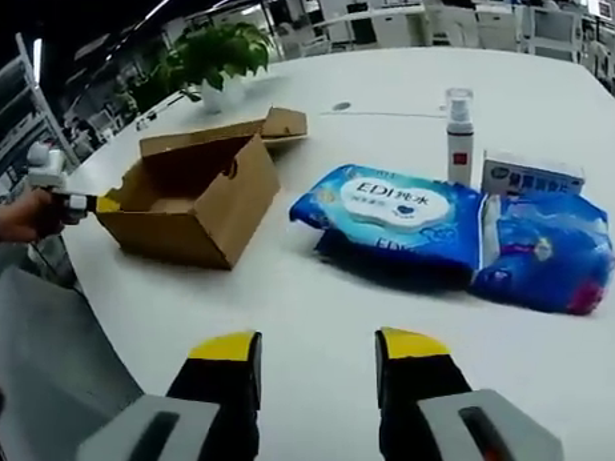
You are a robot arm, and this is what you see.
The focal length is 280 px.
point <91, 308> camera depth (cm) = 34.6
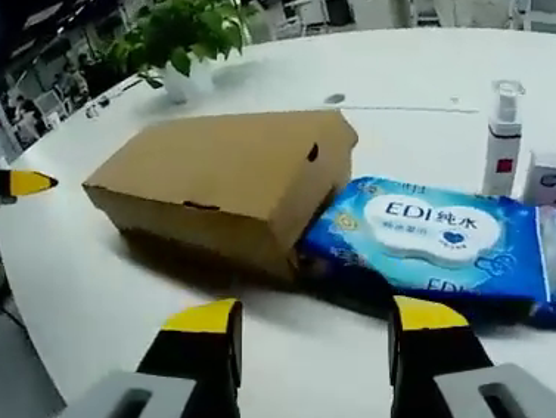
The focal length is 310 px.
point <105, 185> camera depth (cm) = 31.6
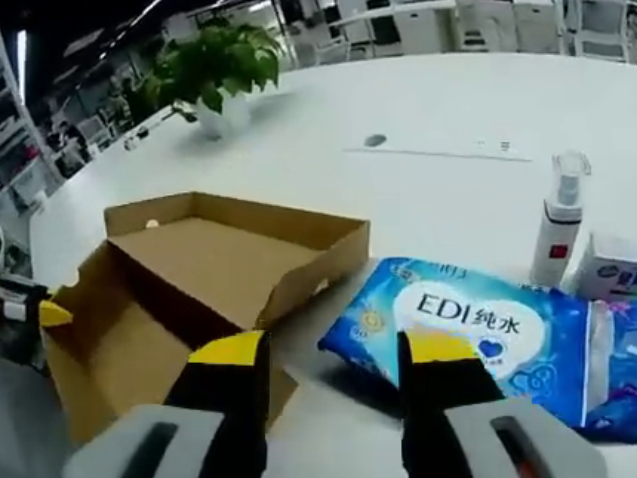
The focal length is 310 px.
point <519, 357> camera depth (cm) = 15.4
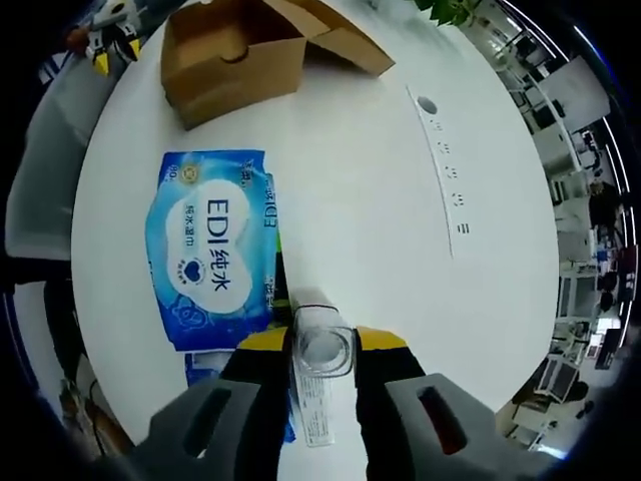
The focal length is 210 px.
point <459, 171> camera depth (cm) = 26.3
